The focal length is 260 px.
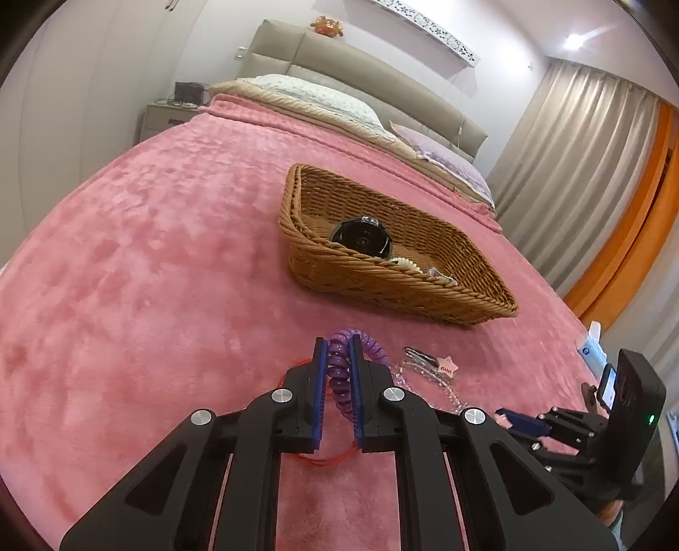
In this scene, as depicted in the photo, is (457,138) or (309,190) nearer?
(309,190)

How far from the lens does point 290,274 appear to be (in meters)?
0.228

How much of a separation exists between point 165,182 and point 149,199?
0.051 meters

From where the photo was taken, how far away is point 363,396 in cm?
7.6

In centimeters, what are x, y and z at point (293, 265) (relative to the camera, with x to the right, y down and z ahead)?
(-3.8, -1.2, 21.7)

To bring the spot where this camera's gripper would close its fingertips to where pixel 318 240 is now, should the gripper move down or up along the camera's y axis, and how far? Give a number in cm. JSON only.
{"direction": "up", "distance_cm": 6.2}

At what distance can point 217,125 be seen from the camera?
551 mm

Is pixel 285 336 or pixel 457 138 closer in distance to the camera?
pixel 285 336

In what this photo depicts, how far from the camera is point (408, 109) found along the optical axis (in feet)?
4.884

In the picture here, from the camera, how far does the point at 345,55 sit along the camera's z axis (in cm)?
118.7

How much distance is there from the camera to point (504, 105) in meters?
1.652

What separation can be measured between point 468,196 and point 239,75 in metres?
1.587

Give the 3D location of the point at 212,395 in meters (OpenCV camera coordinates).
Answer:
(-0.070, 0.063, 0.121)

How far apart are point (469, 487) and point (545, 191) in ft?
7.772

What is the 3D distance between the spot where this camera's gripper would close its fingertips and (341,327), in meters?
0.078

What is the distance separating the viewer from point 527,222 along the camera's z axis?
5.661ft

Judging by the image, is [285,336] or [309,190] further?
[309,190]

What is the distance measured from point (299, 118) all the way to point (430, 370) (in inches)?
42.46

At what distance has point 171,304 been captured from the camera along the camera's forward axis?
14.9 centimetres

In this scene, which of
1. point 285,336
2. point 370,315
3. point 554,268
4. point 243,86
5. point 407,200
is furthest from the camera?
point 554,268

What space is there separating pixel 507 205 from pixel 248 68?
2317mm

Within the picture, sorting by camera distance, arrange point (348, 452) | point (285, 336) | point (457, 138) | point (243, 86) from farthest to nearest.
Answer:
point (457, 138) > point (243, 86) > point (285, 336) > point (348, 452)

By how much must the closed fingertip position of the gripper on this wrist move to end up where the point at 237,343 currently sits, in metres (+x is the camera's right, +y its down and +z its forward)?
(-0.064, 0.005, 0.023)

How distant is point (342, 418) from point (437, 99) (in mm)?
2083

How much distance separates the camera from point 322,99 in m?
0.971

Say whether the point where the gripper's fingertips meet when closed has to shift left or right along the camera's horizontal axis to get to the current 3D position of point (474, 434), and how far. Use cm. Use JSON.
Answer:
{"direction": "right", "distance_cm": 3.6}

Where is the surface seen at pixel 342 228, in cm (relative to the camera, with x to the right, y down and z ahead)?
(0.3, -5.0, 24.6)
